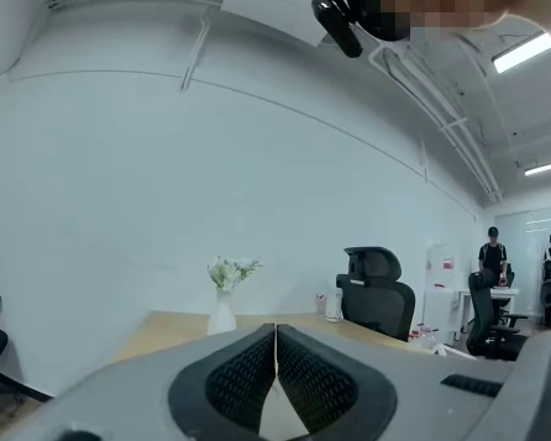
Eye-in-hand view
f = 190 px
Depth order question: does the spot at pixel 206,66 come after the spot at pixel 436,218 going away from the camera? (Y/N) N
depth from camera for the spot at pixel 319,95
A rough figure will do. It's roughly 143 cm from the lens.
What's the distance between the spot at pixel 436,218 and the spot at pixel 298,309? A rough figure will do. Approximately 216 cm.
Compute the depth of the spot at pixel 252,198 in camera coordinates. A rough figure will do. Roughly 103 cm.
